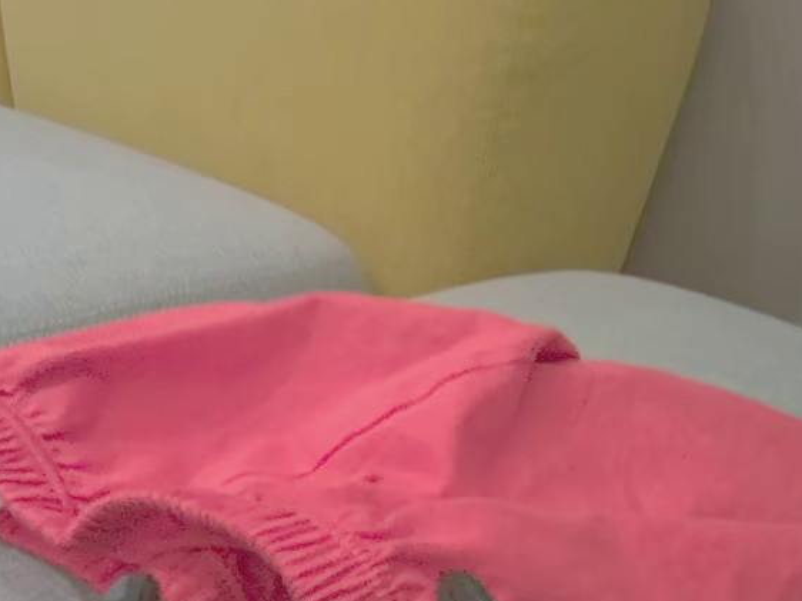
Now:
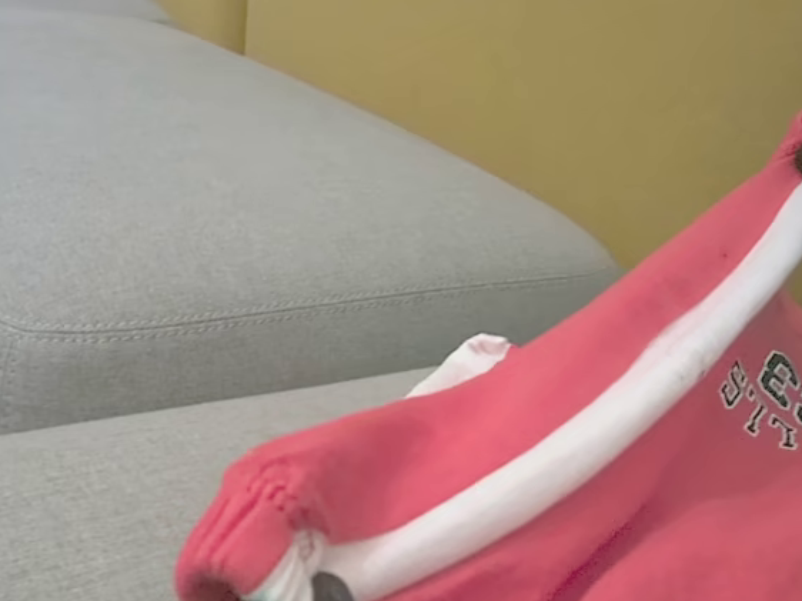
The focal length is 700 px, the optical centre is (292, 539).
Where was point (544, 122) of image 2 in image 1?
[275, 133]
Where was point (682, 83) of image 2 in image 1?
[375, 83]
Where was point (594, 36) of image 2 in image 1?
[298, 50]
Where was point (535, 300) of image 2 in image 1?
[272, 293]
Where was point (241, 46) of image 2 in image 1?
[9, 98]
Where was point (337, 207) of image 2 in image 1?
[67, 234]
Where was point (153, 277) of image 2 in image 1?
out of view
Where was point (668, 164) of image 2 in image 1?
[379, 157]
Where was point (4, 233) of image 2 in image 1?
out of view
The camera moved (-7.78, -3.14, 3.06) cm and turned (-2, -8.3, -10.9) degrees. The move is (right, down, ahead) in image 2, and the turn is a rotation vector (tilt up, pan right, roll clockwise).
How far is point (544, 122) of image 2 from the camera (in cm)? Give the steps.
Match in image 1: (275, 133)
Lens distortion: too large to triangulate
Depth ≈ 68.9 cm
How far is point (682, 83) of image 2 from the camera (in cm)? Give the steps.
Match in image 1: (375, 83)
Lens distortion: too large to triangulate
Depth ≈ 55.9 cm
